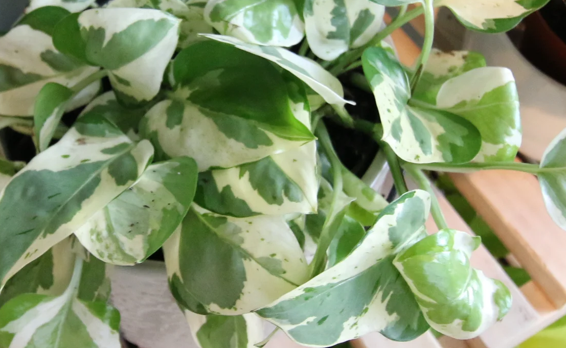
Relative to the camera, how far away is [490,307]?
37 cm

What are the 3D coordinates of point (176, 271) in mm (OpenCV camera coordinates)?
(-56, 50, 374)

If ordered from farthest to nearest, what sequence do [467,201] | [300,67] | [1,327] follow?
[467,201] > [1,327] > [300,67]

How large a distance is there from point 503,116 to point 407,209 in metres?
0.08

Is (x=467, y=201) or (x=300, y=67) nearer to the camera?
(x=300, y=67)

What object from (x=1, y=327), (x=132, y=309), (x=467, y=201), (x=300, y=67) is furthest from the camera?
(x=467, y=201)

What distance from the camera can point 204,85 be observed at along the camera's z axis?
14.0 inches

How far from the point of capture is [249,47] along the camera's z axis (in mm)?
300

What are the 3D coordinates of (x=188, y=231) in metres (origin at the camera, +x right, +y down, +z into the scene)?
(-0.05, 0.03, 0.37)

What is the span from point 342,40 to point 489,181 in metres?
0.25

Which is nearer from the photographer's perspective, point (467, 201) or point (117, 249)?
point (117, 249)

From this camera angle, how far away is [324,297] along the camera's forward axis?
322 mm

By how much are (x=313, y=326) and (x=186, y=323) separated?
18 cm

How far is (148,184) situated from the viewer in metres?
0.34

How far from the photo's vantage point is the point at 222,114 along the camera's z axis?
1.13 ft

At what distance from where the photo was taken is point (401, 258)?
0.33m

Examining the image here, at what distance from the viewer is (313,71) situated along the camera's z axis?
339 millimetres

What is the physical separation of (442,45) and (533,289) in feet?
0.82

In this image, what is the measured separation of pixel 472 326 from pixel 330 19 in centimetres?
18

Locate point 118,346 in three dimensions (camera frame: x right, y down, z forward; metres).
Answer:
(-0.10, 0.10, 0.42)

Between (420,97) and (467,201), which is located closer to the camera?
(420,97)

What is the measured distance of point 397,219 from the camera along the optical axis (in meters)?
0.33

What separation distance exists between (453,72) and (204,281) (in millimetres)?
190
